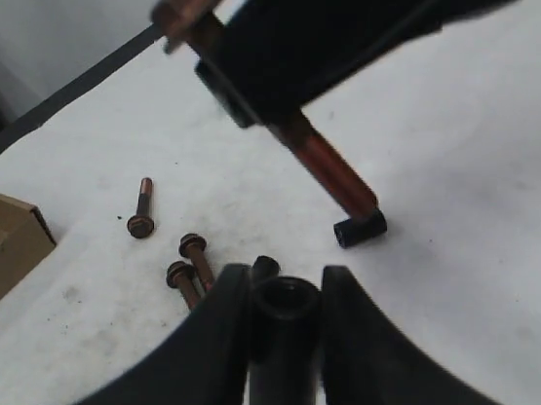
Relative to the camera, pixel (291,375) sits at a depth of 11 cm.
Looking at pixel (432,302) and pixel (28,292), the one further back is pixel (28,292).
Pixel (135,96) is at a depth of 58 cm.
